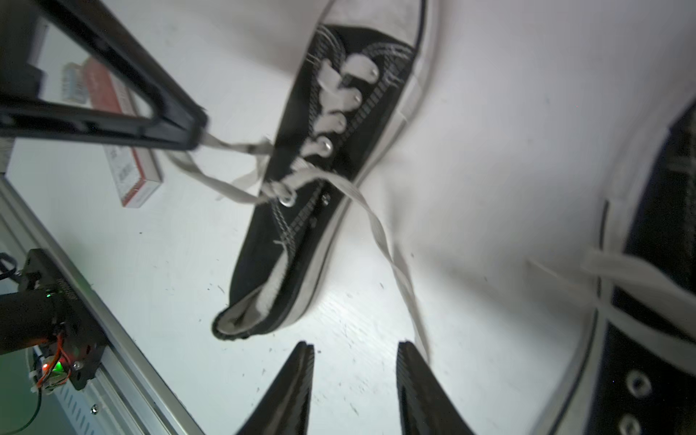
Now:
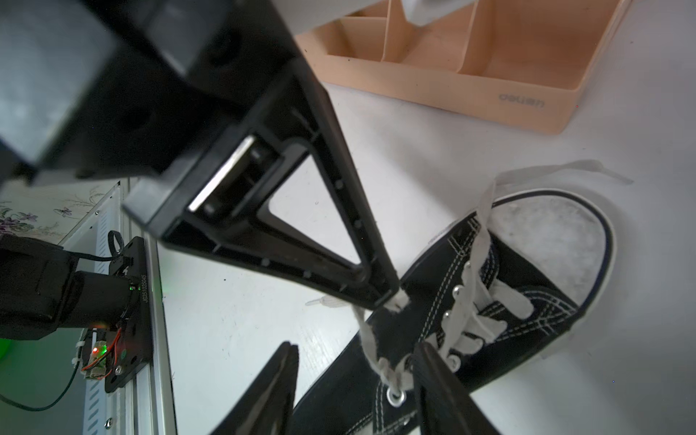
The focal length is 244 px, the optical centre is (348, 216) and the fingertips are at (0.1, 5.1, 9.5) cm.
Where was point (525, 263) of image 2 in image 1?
[360, 31]
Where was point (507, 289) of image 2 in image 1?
[350, 60]
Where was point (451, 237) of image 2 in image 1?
[306, 54]
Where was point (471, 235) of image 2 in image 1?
[320, 39]
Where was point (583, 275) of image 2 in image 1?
[406, 13]
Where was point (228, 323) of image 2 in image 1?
[161, 265]
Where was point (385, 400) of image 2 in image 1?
[281, 205]
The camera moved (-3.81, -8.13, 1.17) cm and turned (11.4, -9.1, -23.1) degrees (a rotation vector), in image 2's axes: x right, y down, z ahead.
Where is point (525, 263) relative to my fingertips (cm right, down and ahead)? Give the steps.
Same point in image 1: (360, 31)
Lens distortion: small, but non-square pixels can throw off triangulation
Depth by eye ≈ 13.8 cm
Right of the camera ≈ 10.0 cm
Down from the camera ≈ 2.5 cm
Offset = (right, down, depth) - fingertips = (10.0, 2.5, 13.8) - (0.1, 5.1, 9.5) = (9.9, -2.6, 4.3) cm
Would the fingertips close on that exact spot? no
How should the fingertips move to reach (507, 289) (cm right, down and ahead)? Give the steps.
Same point in image 1: (350, 60)
Lens distortion: small, but non-square pixels can throw off triangulation
Depth by eye ≈ 13.5 cm
Right of the camera ≈ 8.8 cm
Down from the camera ≈ 3.8 cm
Offset = (right, down, depth) - fingertips = (8.8, 3.8, 13.5) - (0.1, 5.1, 9.5) = (8.7, -1.3, 4.0) cm
Would the fingertips close on that exact spot? no
